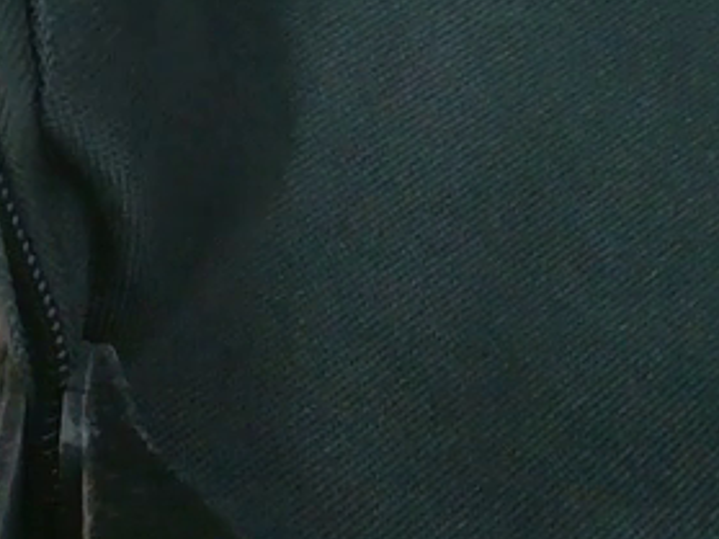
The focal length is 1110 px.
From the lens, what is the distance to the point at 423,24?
0.732 feet

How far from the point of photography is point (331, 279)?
0.223m

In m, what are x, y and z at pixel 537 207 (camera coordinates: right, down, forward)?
(0.034, -0.012, 0.233)

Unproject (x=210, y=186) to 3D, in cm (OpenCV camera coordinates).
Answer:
(-2.9, -1.6, 21.3)

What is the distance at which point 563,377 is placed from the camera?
0.234 m

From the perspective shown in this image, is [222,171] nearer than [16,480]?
No

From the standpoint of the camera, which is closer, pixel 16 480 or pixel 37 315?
pixel 16 480

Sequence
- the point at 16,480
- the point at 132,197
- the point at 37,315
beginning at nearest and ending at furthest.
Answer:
1. the point at 16,480
2. the point at 37,315
3. the point at 132,197

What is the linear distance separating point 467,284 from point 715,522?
6.5 cm

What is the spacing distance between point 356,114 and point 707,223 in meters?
0.072

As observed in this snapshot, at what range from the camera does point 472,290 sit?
230 mm

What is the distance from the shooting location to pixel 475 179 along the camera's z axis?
230mm

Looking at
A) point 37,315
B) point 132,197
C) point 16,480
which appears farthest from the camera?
point 132,197

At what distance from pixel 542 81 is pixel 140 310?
0.092 m

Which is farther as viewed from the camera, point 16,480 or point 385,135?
point 385,135

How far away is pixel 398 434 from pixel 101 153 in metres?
0.081

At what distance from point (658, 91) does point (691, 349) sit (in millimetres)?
51

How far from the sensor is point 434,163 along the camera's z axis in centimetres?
22.8

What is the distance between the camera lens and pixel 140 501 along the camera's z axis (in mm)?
90

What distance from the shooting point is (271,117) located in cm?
21.8

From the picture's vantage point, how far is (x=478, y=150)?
22.9 centimetres

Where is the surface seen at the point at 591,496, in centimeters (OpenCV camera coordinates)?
(4.3, 4.4, 23.1)

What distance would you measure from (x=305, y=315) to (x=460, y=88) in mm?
54
